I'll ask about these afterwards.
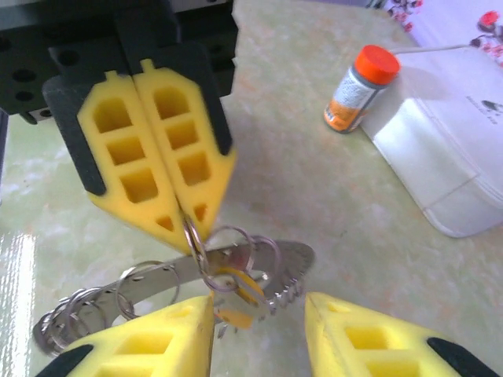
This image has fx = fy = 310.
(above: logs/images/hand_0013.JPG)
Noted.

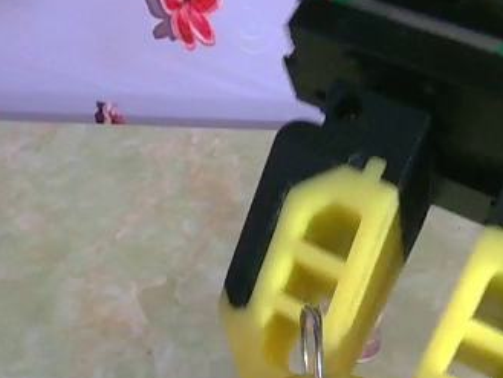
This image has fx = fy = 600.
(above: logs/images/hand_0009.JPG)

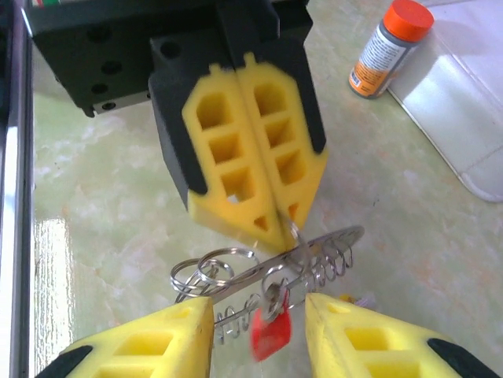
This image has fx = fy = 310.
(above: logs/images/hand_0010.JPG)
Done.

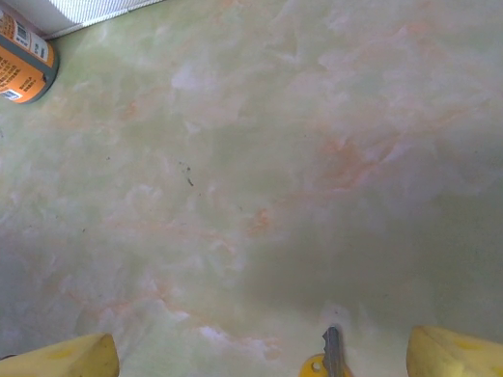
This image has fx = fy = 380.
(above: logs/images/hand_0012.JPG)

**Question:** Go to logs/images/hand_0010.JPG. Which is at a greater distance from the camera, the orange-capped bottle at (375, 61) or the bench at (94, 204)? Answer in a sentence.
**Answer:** Of the orange-capped bottle at (375, 61) and the bench at (94, 204), the one farther from the camera is the orange-capped bottle.

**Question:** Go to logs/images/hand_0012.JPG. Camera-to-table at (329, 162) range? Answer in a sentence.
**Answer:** Looking through the camera, the table at (329, 162) is about 7.0 inches away.

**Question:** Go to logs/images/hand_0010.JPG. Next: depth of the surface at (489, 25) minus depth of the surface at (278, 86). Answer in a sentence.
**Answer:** From the camera, the surface at (489, 25) is more distant than the surface at (278, 86) by 11.2 inches.

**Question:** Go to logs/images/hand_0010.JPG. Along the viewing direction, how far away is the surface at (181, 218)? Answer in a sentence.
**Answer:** The z-distance from the camera to the surface at (181, 218) is 11.4 inches.

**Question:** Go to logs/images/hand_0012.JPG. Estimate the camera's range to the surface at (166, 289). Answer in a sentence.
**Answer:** The distance between the lens and the surface at (166, 289) is 7.6 inches.

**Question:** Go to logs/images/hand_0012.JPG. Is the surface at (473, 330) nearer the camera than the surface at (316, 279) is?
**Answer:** yes

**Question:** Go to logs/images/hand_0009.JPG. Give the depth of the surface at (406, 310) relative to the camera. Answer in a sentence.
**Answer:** From where the picture was taken, the surface at (406, 310) is about 15.8 inches away.

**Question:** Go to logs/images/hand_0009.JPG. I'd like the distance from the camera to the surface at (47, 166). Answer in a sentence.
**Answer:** In camera coordinates, the surface at (47, 166) has a depth of 24.4 inches.

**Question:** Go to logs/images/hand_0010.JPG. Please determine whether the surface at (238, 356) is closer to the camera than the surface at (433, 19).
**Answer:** yes

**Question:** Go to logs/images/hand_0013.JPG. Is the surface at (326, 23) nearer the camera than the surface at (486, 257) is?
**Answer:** no

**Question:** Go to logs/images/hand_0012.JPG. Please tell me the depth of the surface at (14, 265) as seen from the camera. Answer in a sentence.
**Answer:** The range from the camera to the surface at (14, 265) is 9.8 inches.

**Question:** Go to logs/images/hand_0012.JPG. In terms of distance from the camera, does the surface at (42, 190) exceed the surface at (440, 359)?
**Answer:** yes

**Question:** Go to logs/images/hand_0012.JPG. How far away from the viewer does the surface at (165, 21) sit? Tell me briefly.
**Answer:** The depth of the surface at (165, 21) is 10.0 inches.

